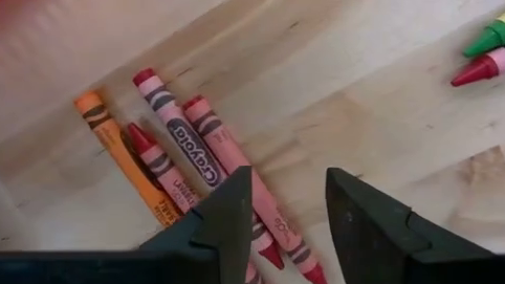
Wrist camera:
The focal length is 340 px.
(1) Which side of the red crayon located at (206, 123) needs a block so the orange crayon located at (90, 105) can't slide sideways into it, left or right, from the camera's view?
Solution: left
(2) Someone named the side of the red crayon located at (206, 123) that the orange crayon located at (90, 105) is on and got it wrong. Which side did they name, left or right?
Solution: right
